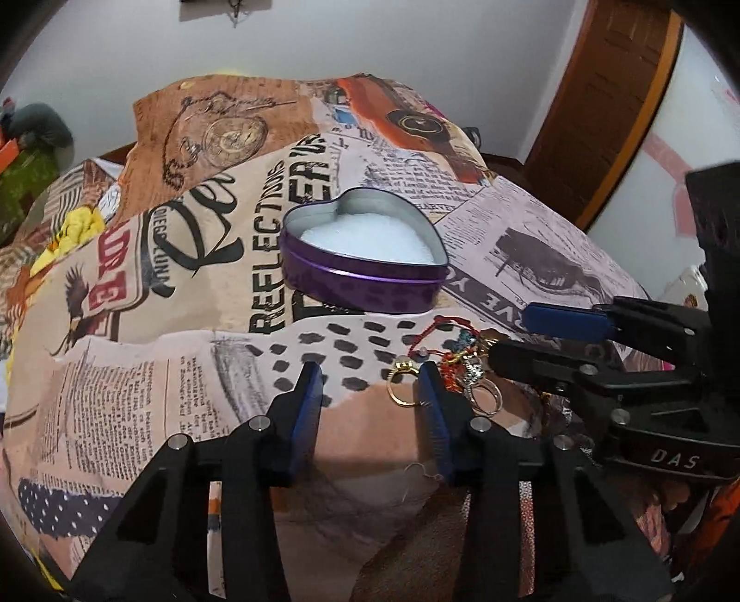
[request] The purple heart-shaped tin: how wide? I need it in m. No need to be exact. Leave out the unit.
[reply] 0.10
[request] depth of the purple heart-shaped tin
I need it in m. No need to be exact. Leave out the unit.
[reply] 0.15
